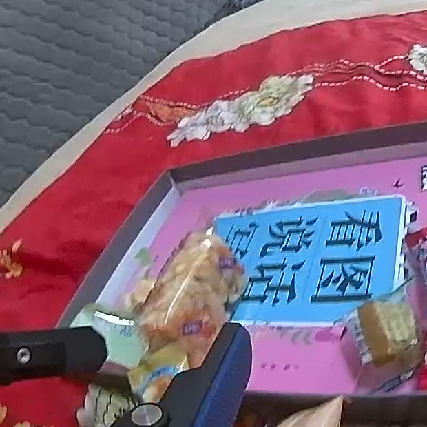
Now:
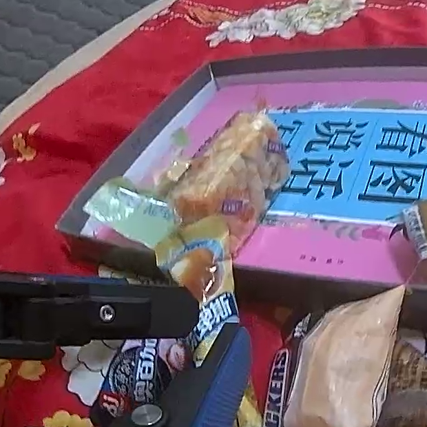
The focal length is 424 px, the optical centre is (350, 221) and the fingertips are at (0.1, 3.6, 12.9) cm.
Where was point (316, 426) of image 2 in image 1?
out of view
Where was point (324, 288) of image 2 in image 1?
[274, 402]
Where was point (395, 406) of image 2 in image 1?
out of view
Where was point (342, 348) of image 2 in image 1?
out of view
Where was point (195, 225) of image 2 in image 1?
[158, 353]
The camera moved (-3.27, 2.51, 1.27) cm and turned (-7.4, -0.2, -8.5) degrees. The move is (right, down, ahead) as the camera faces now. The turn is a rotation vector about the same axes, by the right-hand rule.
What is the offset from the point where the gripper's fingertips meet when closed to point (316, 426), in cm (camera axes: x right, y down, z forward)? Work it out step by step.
Same point in image 1: out of view, so can't triangulate
Depth by eye: about 11.8 cm
Right of the camera: about -1.0 cm
Down from the camera: about 6.2 cm
From the fingertips = (right, down, depth) - fingertips = (-1.0, 6.2, 11.8) - (0.1, 3.6, 12.9) = (-1.1, 2.6, -1.1) cm
Is that point where the fingertips would close? no
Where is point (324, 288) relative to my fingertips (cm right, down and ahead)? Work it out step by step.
Same point in image 1: (274, 402)
Lens distortion: too large to triangulate
Depth by eye: about 17.9 cm
Right of the camera = (x - centre x) * depth / focal length = (324 - 350) * 17.9 / 424 = -1.1 cm
Down from the camera = (y - centre y) * depth / focal length = (288 - 221) * 17.9 / 424 = 2.8 cm
From the fingertips = (right, down, depth) - fingertips = (-1.1, 2.8, 17.9) - (0.1, 3.6, 12.9) = (-1.2, -0.8, 5.0) cm
Is that point where the fingertips would close? no
